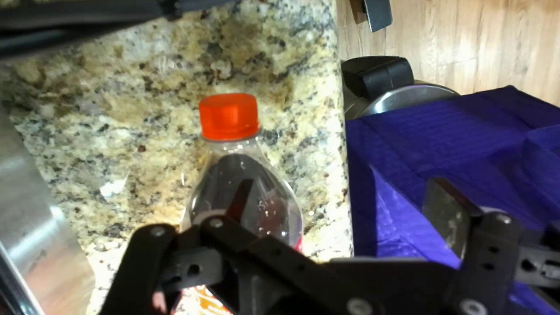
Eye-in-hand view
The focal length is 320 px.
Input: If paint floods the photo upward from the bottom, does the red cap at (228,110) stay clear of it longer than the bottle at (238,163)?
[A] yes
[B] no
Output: A
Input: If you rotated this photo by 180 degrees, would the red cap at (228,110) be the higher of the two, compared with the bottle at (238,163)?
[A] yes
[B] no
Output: B
